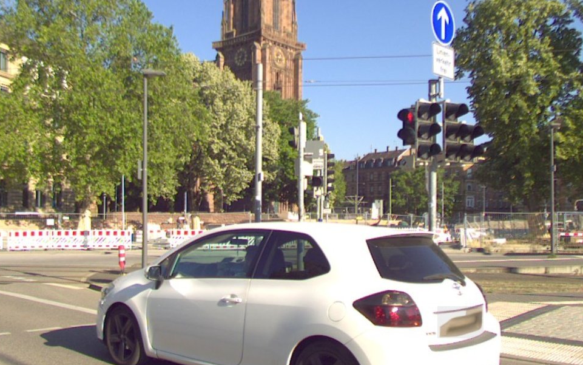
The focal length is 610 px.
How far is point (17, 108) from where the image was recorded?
135 ft

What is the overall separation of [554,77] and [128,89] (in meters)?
30.0

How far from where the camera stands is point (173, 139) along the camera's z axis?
45.8 metres

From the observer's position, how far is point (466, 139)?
8760mm

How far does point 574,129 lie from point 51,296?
125 feet

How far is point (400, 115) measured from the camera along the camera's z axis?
896 centimetres

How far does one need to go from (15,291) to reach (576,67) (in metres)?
46.7

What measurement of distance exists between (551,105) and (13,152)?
3777 centimetres

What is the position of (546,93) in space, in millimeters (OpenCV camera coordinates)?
(17633, -5985, 43966)

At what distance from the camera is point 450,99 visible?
858cm

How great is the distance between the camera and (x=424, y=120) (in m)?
8.51

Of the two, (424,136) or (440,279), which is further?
(424,136)

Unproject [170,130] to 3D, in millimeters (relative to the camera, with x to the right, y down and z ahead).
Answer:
(-9160, -3804, 44976)

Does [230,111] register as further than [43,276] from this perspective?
Yes

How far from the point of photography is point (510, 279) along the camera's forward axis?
4.49 m

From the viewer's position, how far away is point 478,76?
1788 inches

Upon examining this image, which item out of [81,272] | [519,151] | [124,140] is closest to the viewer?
[81,272]

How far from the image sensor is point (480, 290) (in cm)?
406

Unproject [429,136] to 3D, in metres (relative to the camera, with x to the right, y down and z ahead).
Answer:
(1.87, -0.61, 8.55)

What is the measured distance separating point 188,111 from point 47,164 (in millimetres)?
11417

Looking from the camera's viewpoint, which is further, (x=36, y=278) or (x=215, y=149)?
(x=215, y=149)

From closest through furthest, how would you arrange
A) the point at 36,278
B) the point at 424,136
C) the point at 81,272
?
the point at 424,136 → the point at 36,278 → the point at 81,272

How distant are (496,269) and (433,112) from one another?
4507 millimetres
